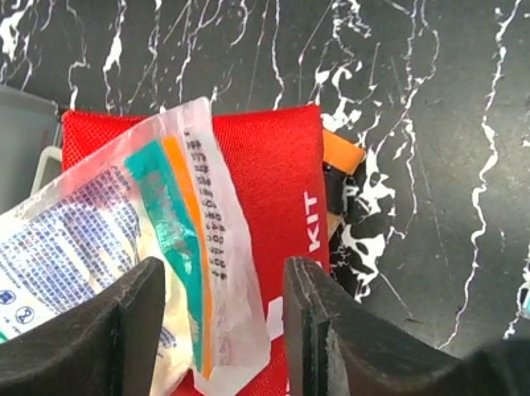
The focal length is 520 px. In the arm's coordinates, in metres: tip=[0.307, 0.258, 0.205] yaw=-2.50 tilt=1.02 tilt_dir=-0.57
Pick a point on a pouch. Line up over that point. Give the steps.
Pouch: pixel (263, 152)
Going straight down, the gripper lands at: (380, 247)
Gap right in the image ~ -0.015 m
Gap up in the image ~ 0.041 m
Image right, in the arm's axes = (cos(yaw), sin(yaw)) = (cos(-2.50), sin(-2.50)) = (-0.801, -0.598)
Image up, in the arm's axes = (-sin(yaw), cos(yaw)) = (0.598, -0.801)
Move = gap right * image right + gap up * image up = -0.015 * (-0.801, -0.598) + 0.041 * (0.598, -0.801) = (0.037, -0.024) m
New position = tip + move = (0.307, 0.258) + (0.037, -0.024) = (0.344, 0.234) m
Length of the move = sqrt(0.037**2 + (-0.024)**2) = 0.044 m
Lined up before the move (within 0.02 m)? 0.044 >= 0.02, so no
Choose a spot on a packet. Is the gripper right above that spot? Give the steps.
Packet: pixel (78, 243)
Going straight down, the gripper lands at: (380, 247)
Gap right in the image ~ -0.043 m
Gap up in the image ~ 0.006 m
Image right, in the arm's axes = (cos(yaw), sin(yaw)) = (cos(-2.50), sin(-2.50)) = (-0.801, -0.598)
Image up, in the arm's axes = (-sin(yaw), cos(yaw)) = (0.598, -0.801)
Move = gap right * image right + gap up * image up = -0.043 * (-0.801, -0.598) + 0.006 * (0.598, -0.801) = (0.038, 0.021) m
New position = tip + move = (0.307, 0.258) + (0.038, 0.021) = (0.345, 0.279) m
Length of the move = sqrt(0.038**2 + 0.021**2) = 0.043 m
Lined up (within 0.02 m)? 0.043 >= 0.02, so no
